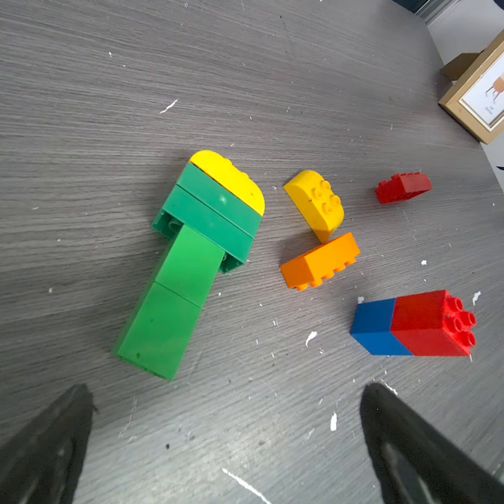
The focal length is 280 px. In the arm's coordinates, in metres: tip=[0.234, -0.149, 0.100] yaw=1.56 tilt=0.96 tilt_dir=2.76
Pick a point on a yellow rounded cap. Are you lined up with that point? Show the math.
Yellow rounded cap: pixel (230, 180)
Where the gripper would land if it went straight down: (154, 388)
Gap right in the image ≈ 0.033 m
Gap up in the image ≈ 0.123 m
Image right, in the arm's axes = (cos(yaw), sin(yaw)) = (cos(1.56), sin(1.56)) = (0.011, 1.000)
Image up, in the arm's axes = (-sin(yaw), cos(yaw)) = (-1.000, 0.011)
Move = gap right × image right + gap up × image up = 0.033 × (0.011, 1.000) + 0.123 × (-1.000, 0.011) = (-0.123, 0.034) m
New position = tip + move = (0.234, -0.149) + (-0.123, 0.034) = (0.111, -0.115) m
Distance to move = √((-0.123)² + 0.034²) = 0.128 m
Lined up (within 0.02 m)? 0.128 ≥ 0.02, so no
